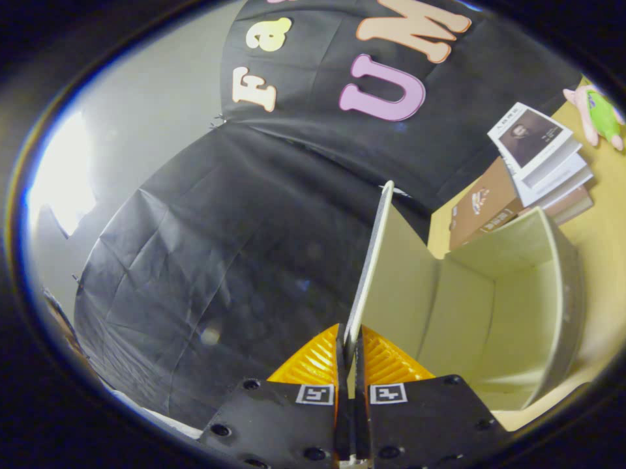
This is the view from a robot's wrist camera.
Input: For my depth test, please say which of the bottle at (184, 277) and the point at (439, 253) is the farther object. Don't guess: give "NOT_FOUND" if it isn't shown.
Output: NOT_FOUND
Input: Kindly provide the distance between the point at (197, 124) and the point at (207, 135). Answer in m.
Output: 0.283 m
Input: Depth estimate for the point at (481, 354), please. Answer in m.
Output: 0.233 m
